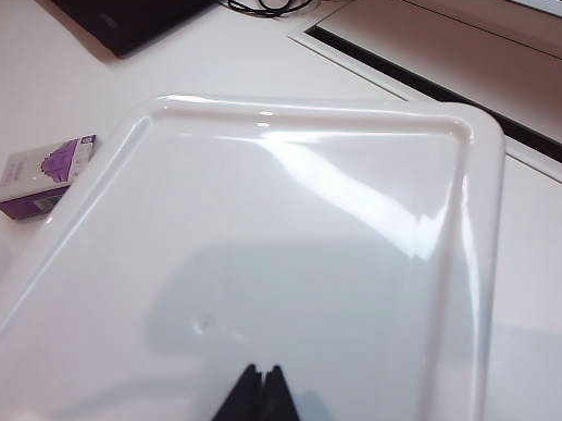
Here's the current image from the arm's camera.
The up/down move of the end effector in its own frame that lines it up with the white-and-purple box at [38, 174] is 11 cm down.
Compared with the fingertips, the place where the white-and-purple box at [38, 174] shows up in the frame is higher.
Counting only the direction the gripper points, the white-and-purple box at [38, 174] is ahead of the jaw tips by 27 cm.
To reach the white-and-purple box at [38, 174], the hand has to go left.
